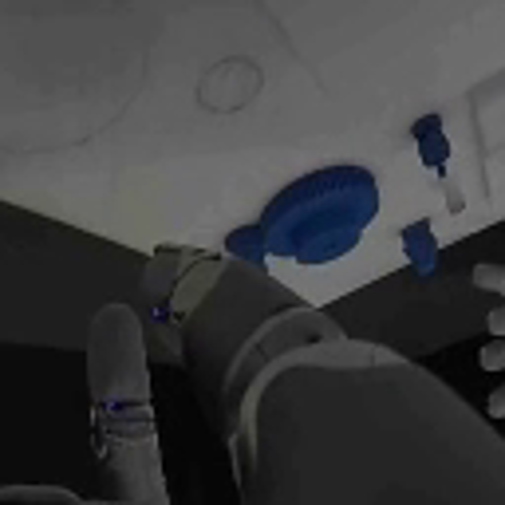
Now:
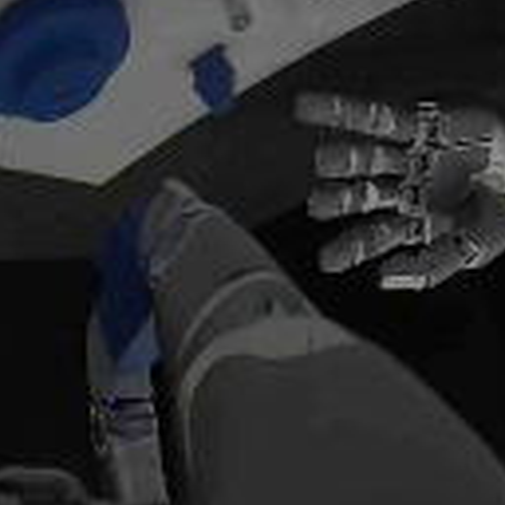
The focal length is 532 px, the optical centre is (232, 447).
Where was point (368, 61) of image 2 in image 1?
out of view
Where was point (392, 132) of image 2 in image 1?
out of view
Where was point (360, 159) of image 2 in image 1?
out of view
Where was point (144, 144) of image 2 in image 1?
[345, 291]
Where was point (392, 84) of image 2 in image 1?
out of view
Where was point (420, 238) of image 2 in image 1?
out of view
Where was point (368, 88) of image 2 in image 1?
out of view
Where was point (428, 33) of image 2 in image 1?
out of view
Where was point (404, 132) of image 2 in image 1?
out of view
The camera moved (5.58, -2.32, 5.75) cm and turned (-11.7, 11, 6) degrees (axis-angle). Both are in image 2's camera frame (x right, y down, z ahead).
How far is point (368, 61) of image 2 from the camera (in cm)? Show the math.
Same point in image 1: out of view, so can't triangulate
Estimated depth ≈ 33.1 cm
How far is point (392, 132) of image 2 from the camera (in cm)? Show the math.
Same point in image 1: out of view, so can't triangulate
Estimated depth ≈ 32.8 cm
